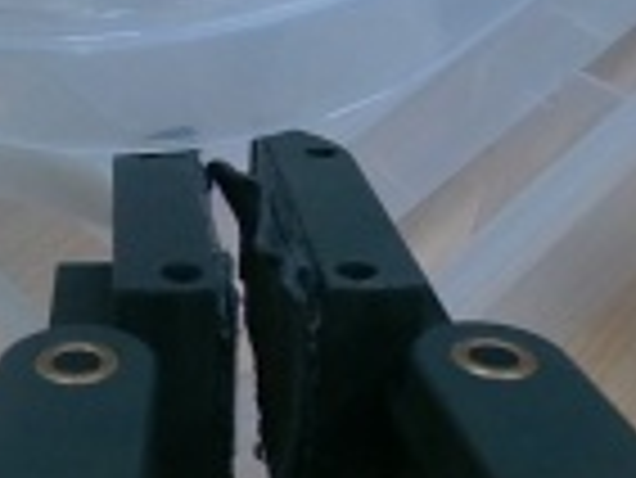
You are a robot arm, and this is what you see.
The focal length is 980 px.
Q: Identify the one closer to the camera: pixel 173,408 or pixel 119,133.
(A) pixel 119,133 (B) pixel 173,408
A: (B)
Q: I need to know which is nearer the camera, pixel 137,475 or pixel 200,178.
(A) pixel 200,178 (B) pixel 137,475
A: (B)
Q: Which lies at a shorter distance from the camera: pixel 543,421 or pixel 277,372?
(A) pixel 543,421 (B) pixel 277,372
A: (A)
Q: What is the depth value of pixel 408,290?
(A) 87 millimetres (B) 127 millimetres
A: (A)
